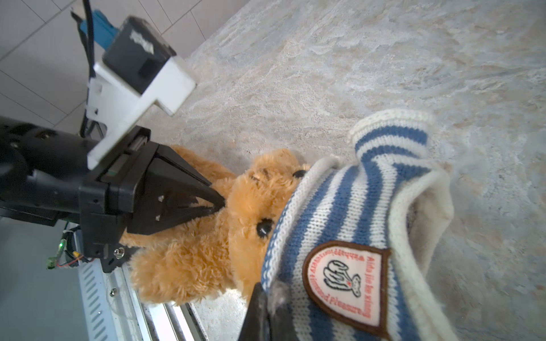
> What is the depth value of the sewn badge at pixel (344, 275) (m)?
Somewhere near 0.09 metres.
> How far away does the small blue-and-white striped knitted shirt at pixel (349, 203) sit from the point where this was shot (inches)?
Depth: 4 inches.
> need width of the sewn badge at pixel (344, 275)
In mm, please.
roughly 34 millimetres
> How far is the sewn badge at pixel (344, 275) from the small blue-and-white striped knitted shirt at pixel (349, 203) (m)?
approx 0.03 metres
